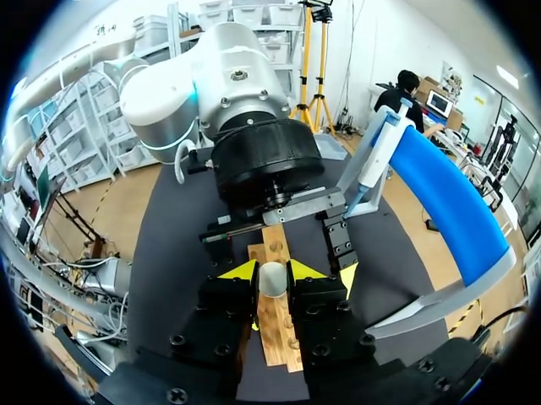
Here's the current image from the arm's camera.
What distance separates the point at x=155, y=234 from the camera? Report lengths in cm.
37.6 centimetres
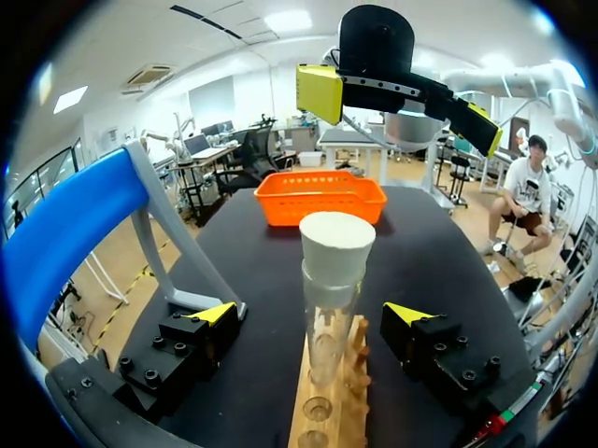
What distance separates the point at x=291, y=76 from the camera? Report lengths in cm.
378.2 centimetres
